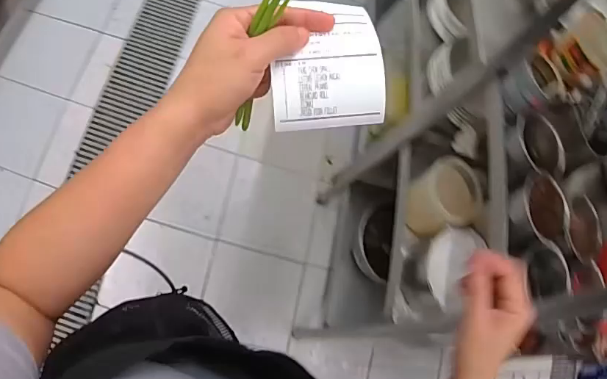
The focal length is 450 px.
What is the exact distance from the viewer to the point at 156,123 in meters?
0.273

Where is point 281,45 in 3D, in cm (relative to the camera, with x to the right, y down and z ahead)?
(-1.3, -9.2, 28.2)

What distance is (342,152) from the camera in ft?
5.478

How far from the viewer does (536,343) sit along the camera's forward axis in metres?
0.992

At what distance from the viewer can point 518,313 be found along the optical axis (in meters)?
0.331

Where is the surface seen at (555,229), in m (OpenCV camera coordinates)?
(0.418, 0.079, 0.666)

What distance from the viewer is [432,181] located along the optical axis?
3.095ft

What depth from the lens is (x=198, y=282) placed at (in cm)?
136.8

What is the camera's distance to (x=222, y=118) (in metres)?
0.289

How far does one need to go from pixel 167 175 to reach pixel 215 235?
3.715ft

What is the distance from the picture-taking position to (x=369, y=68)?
306 mm

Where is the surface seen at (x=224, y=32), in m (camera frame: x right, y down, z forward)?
(-0.050, -0.101, 0.276)

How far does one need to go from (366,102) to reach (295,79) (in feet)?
0.173

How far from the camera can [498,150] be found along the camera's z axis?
737 millimetres
